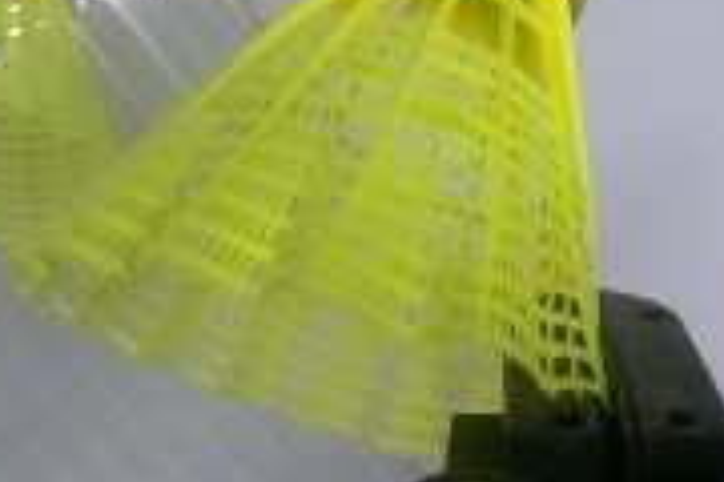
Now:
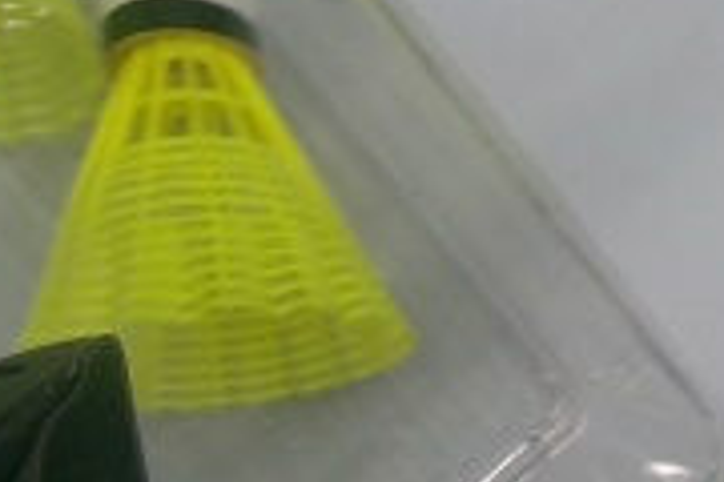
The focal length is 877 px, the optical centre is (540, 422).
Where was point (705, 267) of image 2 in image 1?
hidden
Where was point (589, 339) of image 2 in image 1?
hidden
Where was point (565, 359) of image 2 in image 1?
hidden
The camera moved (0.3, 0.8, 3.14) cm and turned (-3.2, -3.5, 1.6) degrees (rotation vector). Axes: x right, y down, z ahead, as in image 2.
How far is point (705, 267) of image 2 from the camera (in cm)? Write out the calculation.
Match in image 1: hidden, so can't triangulate
Depth by eye ≈ 20.6 cm
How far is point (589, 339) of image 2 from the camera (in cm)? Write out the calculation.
Match in image 1: hidden, so can't triangulate
Depth by eye ≈ 20.1 cm
